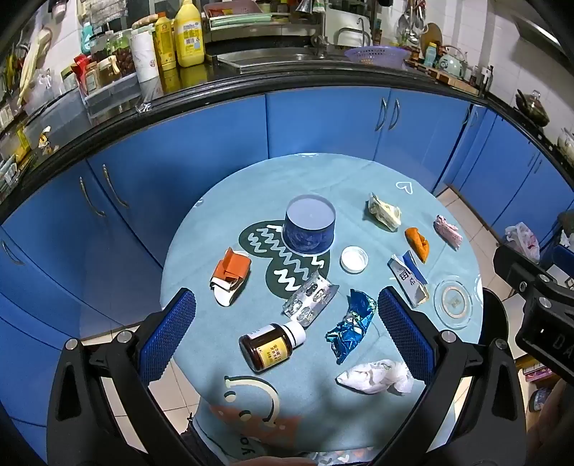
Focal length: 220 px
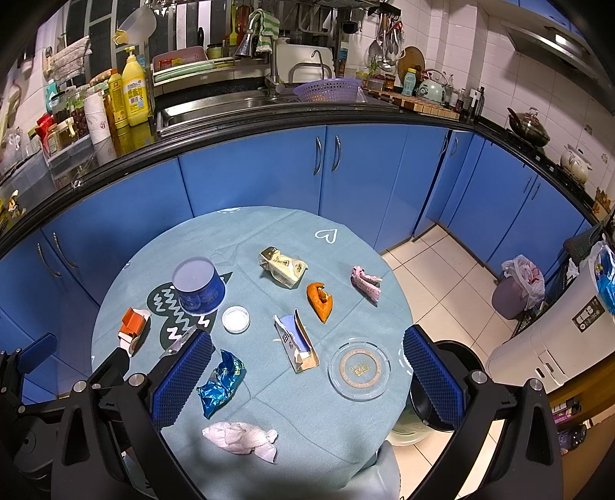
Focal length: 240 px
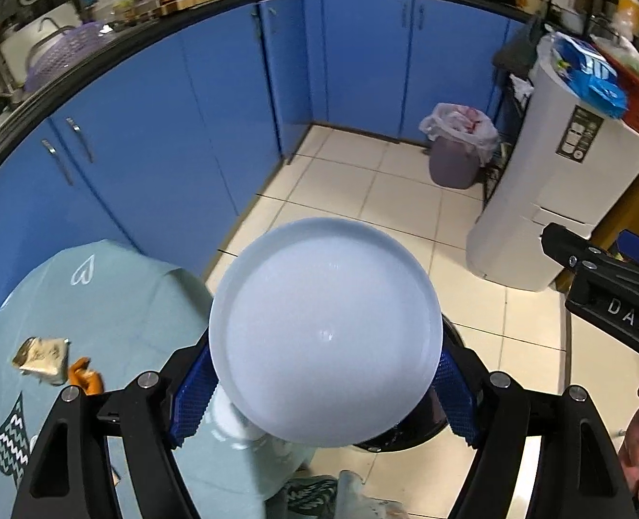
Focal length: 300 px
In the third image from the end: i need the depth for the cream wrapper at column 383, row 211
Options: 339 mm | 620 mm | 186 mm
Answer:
339 mm
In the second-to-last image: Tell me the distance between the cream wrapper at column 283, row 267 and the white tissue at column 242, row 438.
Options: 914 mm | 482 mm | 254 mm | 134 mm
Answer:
254 mm
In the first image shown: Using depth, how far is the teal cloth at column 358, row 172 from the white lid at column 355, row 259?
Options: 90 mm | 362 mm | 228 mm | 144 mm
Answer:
228 mm
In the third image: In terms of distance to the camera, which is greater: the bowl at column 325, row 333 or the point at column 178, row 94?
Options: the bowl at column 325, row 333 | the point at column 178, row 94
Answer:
the point at column 178, row 94
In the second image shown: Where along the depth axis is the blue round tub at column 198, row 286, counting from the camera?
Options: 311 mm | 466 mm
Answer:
311 mm
